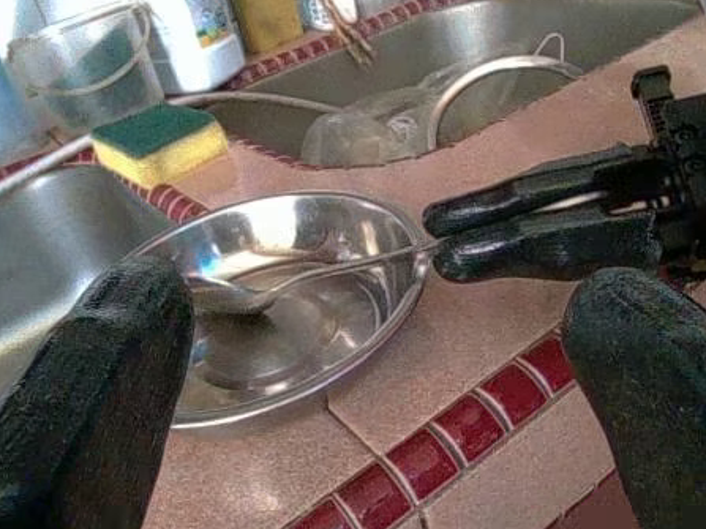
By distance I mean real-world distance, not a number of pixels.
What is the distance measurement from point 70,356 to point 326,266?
21.1cm

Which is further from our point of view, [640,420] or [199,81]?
[199,81]

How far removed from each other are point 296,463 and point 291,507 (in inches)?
0.64

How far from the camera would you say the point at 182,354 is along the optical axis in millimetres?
97

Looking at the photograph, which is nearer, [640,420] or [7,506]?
[7,506]

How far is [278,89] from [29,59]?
0.764ft

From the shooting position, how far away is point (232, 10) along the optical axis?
670mm

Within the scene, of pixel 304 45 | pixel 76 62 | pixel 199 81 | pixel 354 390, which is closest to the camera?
pixel 354 390

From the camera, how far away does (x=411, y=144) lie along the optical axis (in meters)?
0.625

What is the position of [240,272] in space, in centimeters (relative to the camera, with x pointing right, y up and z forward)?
(-5.2, -0.3, 29.3)

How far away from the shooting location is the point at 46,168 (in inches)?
20.82

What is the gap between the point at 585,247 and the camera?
191 mm

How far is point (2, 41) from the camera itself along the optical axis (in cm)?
56.7

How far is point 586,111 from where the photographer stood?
373 mm

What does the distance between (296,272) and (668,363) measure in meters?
0.217

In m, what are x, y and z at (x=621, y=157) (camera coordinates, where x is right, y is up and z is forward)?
(0.084, 0.034, 0.201)

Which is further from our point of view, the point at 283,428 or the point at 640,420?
the point at 283,428

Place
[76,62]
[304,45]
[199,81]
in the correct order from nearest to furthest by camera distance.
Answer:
[76,62], [199,81], [304,45]

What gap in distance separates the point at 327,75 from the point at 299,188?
337 mm

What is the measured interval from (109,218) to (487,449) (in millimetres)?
423

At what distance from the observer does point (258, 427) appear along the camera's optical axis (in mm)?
213

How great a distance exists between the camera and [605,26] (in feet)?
2.050

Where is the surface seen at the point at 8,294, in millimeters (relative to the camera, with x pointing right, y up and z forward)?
(-305, -26, 556)
